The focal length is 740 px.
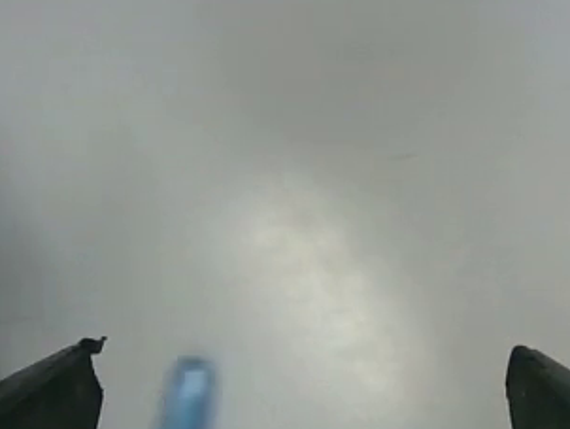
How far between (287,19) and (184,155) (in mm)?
96

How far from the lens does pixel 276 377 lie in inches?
14.29

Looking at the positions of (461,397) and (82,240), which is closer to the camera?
(461,397)

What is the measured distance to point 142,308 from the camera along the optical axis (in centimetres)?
37.9

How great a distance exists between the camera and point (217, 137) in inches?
15.91

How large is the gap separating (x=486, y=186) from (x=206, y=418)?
184 mm

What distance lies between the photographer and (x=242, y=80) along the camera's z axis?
413mm

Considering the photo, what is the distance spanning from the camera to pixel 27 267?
15.44 inches

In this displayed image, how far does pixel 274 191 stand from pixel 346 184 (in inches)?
1.48

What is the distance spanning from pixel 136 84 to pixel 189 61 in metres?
0.03

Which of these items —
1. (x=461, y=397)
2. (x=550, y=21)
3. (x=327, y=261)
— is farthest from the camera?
(x=550, y=21)

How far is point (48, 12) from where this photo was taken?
0.44 metres

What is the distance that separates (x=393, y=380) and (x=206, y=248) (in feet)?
0.38

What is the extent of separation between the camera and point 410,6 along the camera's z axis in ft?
1.37

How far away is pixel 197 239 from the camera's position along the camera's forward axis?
38.8cm

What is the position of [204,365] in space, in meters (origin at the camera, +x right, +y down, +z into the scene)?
(-0.040, 0.075, 0.367)

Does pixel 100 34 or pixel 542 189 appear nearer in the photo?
pixel 542 189

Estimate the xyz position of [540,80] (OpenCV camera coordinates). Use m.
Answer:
(0.138, -0.072, 0.397)

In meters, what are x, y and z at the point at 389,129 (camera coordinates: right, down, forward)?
(0.056, -0.045, 0.396)

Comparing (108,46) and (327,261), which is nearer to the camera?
(327,261)

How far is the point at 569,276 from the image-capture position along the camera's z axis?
364 millimetres

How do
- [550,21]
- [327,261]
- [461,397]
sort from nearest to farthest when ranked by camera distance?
1. [461,397]
2. [327,261]
3. [550,21]

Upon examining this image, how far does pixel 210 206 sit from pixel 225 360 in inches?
3.17
